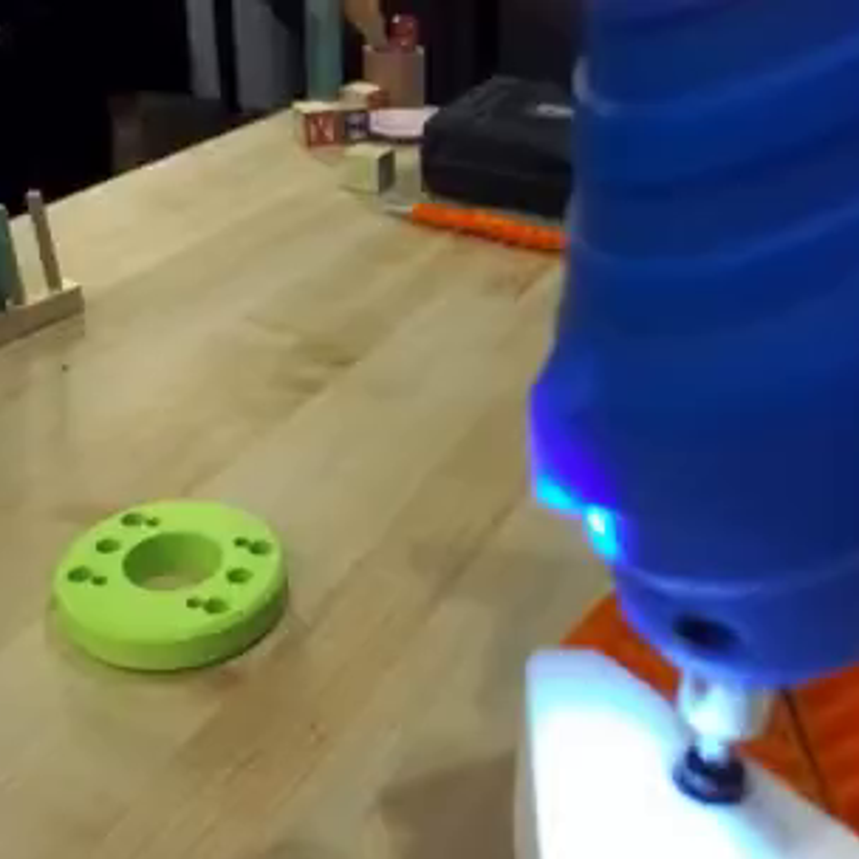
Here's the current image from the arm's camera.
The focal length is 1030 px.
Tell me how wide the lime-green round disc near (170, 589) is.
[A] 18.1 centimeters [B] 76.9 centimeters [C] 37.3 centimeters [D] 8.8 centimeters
D
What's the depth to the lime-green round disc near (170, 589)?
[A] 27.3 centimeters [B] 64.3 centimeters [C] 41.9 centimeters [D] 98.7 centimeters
C
